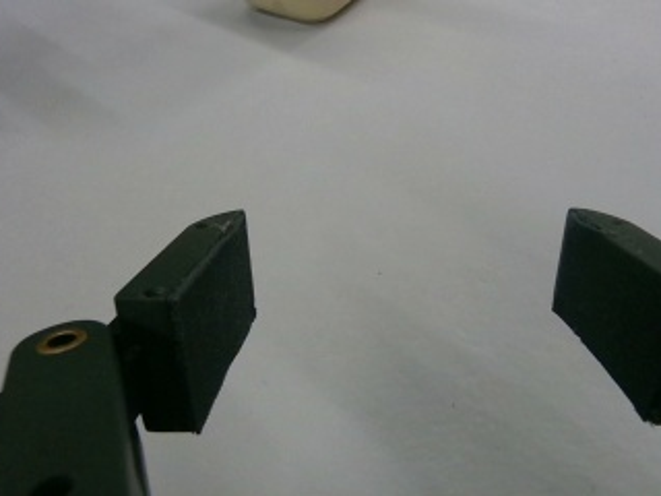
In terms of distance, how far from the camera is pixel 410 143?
0.223 m

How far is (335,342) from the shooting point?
166 mm

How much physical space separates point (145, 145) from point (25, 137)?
3.19 inches

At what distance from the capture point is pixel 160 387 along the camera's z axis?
0.078 meters

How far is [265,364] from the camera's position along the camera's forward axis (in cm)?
16.6

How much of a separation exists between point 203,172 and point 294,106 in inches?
2.52

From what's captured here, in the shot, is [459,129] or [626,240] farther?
[459,129]

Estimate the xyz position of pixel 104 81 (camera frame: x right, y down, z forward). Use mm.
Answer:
(-145, -108, 304)

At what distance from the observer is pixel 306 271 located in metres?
0.187

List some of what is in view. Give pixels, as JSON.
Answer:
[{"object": "beige holder", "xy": [304, 7]}]

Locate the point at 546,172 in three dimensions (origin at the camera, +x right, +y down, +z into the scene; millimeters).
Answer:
(99, -35, 197)

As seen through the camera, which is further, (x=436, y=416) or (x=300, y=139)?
(x=300, y=139)

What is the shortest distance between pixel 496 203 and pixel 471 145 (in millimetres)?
39

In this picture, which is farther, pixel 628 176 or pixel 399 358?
pixel 628 176

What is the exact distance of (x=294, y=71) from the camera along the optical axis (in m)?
0.276

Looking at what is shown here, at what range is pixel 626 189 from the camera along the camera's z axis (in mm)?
185

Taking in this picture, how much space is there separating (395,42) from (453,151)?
0.107 metres

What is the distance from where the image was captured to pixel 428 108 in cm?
23.7
